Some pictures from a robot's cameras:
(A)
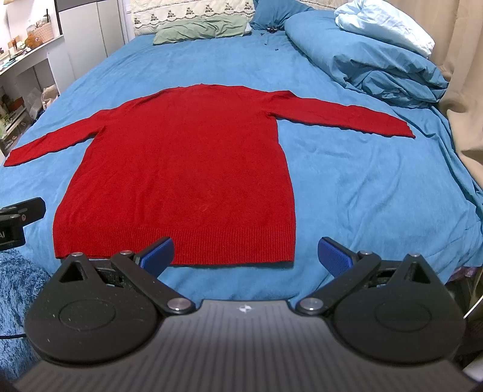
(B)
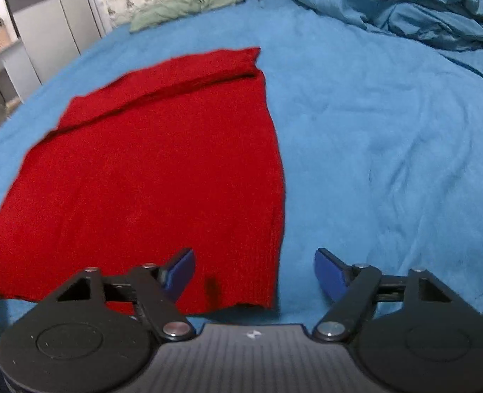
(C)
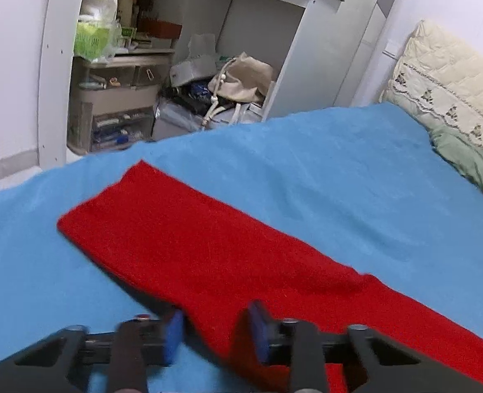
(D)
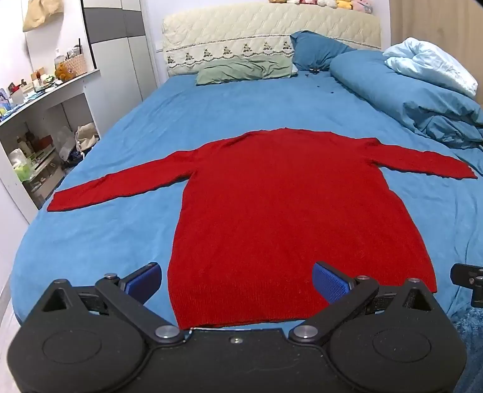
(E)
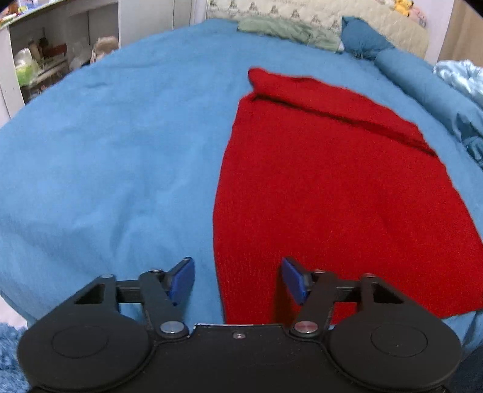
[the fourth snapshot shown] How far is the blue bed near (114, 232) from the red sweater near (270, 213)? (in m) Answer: 0.293 m
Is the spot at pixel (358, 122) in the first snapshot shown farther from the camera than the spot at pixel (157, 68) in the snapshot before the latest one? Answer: No
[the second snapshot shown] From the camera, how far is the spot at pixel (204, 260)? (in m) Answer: 0.190 m
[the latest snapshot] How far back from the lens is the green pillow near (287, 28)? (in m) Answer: 1.002 m
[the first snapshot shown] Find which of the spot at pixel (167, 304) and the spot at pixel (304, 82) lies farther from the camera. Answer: The spot at pixel (304, 82)
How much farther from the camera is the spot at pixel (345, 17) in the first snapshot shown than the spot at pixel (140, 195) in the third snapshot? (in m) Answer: 0.415 m
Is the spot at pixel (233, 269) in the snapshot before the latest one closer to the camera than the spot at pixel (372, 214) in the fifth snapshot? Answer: No
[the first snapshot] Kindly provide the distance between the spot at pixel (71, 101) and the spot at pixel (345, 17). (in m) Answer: 1.168 m
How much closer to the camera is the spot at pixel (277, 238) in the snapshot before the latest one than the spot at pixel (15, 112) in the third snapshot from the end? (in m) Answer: 0.277 m
